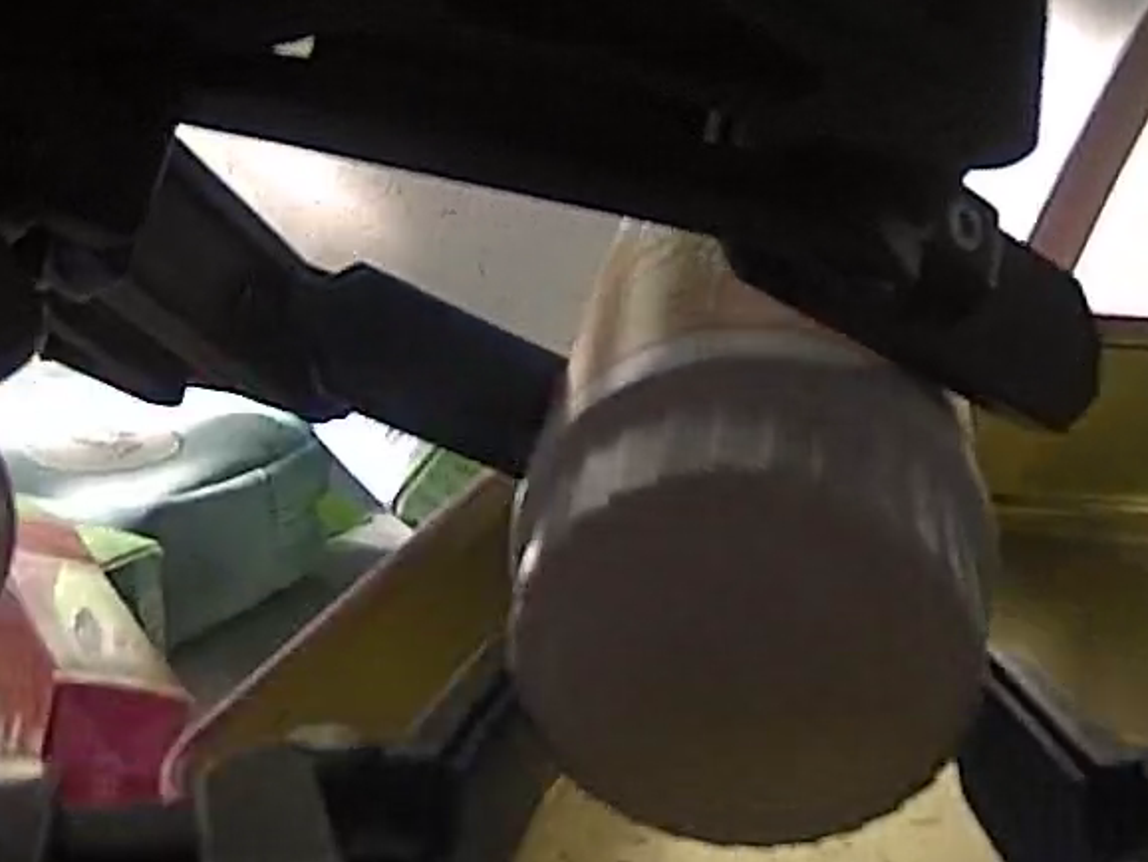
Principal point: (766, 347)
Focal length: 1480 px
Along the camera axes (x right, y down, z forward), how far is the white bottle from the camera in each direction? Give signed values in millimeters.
(-2, 13, 105)

